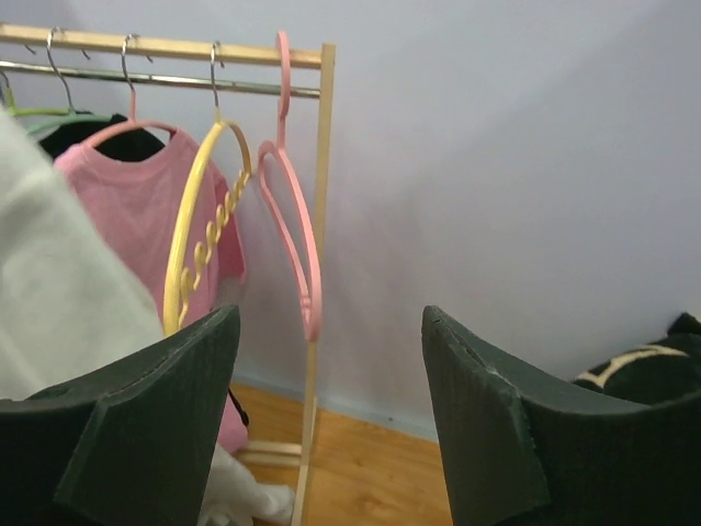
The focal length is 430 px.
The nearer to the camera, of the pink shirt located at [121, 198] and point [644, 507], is point [644, 507].
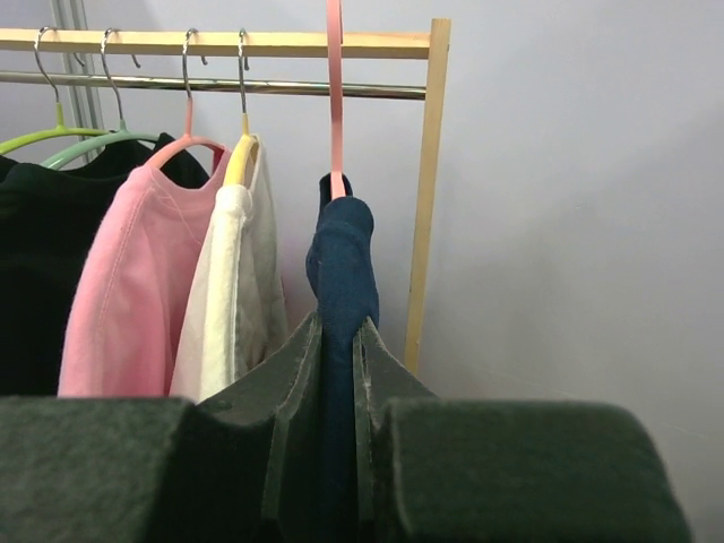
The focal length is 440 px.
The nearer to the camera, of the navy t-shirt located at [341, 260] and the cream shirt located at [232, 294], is the navy t-shirt.
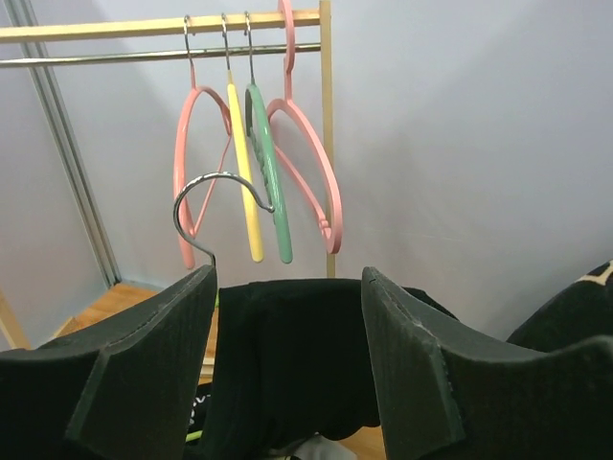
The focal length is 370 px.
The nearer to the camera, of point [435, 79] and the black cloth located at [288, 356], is the black cloth located at [288, 356].
